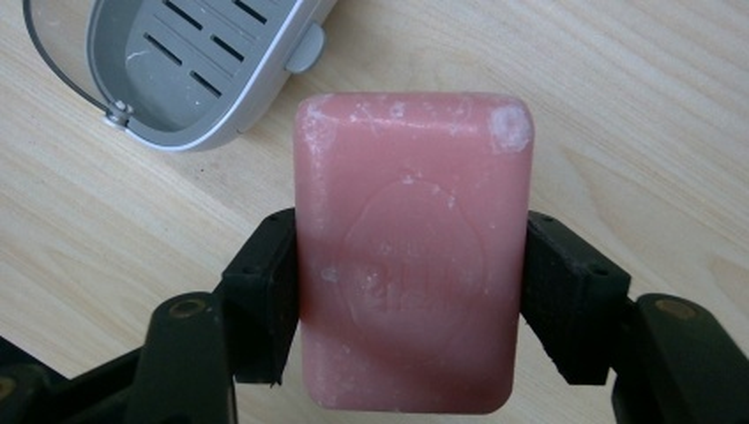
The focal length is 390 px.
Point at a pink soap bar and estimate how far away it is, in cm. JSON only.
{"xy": [412, 161], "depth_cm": 7.5}
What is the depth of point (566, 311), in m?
0.073
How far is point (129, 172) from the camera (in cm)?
20.2
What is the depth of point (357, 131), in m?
0.075
